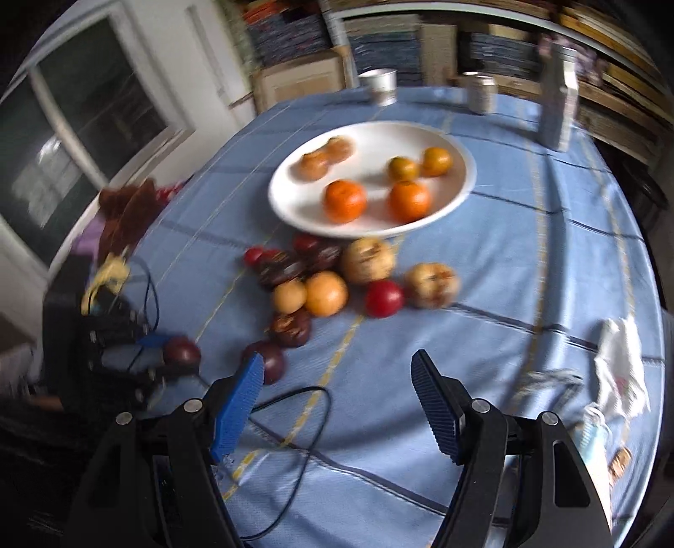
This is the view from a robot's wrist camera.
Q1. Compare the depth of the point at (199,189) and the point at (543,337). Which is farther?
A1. point at (199,189)

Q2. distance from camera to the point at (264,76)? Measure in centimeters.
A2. 115.7

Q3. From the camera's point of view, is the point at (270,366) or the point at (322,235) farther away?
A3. point at (322,235)

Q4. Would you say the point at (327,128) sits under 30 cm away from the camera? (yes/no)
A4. no

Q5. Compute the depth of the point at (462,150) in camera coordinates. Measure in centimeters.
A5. 27.2

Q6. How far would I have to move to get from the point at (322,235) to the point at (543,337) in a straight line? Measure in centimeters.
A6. 23.7

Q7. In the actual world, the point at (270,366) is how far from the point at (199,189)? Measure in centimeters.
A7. 44.2

